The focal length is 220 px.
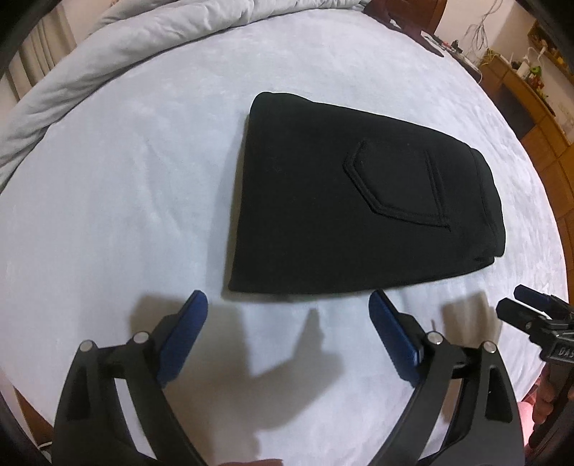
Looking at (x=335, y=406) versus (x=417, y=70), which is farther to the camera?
(x=417, y=70)

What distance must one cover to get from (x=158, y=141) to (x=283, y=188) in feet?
0.531

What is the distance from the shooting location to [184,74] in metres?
0.265

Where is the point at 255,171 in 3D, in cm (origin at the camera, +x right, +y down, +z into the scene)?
(-2.9, -5.9, 19.7)

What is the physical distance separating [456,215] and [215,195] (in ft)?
0.905

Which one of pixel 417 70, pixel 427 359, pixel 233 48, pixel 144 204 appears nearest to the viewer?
pixel 427 359

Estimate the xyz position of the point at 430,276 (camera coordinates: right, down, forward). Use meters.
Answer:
(0.144, 0.042, 0.185)

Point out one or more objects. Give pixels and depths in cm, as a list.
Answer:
- folded pants (359, 215): 19.2 cm
- bed (108, 186): 17.7 cm

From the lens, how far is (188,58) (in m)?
0.286

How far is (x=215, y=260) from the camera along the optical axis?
0.173 metres

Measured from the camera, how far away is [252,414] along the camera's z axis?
13.0 centimetres

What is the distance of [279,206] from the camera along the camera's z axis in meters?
0.185

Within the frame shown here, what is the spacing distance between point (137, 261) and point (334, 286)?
16.9cm

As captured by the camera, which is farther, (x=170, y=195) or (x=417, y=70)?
(x=417, y=70)

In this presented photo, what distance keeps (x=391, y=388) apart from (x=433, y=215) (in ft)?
0.610

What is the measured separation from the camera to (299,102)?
0.240m

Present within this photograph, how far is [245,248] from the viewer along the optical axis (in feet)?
0.560

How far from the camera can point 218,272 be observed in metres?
0.170
